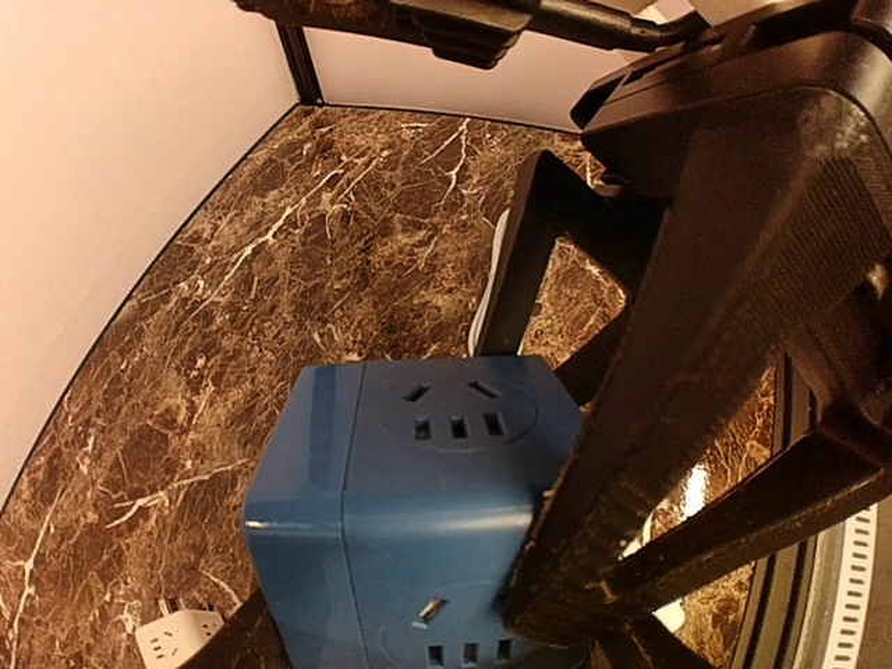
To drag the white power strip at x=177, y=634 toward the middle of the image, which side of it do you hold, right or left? right
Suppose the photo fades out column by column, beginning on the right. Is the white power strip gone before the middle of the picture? no
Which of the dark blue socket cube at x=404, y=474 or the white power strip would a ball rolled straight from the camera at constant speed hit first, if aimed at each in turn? the dark blue socket cube
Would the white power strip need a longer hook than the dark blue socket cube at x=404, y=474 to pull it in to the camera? yes
